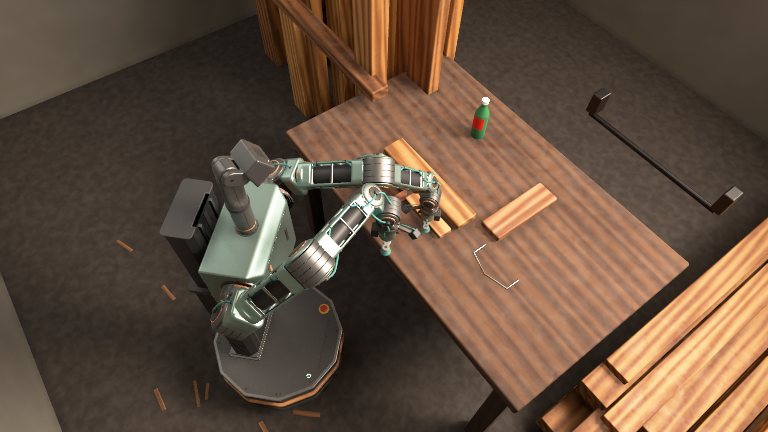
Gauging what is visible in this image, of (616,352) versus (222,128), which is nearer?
(616,352)

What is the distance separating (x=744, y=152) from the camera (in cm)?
327.4

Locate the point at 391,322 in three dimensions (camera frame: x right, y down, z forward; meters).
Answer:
(0.038, 0.534, 2.625)

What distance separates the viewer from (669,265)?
194.8 centimetres

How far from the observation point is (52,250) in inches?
110.41

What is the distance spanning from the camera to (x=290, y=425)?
235.3 cm

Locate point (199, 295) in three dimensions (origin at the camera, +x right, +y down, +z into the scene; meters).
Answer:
(-0.610, 0.263, 1.732)

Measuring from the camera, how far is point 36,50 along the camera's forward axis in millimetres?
3141

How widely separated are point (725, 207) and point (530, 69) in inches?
85.72

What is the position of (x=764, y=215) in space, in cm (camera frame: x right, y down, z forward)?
(219.5, -0.3, 302.1)

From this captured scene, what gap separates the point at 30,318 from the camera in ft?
8.524

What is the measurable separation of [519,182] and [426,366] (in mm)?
997

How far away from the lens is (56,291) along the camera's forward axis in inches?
105.44

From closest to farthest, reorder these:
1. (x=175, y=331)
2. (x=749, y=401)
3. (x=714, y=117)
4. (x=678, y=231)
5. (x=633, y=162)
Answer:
1. (x=749, y=401)
2. (x=175, y=331)
3. (x=678, y=231)
4. (x=633, y=162)
5. (x=714, y=117)

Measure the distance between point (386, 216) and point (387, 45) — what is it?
3.450ft

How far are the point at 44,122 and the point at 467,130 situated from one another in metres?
2.699

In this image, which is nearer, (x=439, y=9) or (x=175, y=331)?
(x=439, y=9)

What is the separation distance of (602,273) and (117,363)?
2.199 metres

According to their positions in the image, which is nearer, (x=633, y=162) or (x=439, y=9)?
(x=439, y=9)

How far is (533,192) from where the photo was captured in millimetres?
2078

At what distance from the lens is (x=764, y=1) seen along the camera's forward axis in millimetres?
2946

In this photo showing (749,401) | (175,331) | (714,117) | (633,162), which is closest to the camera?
(749,401)

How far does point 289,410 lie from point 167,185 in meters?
1.502
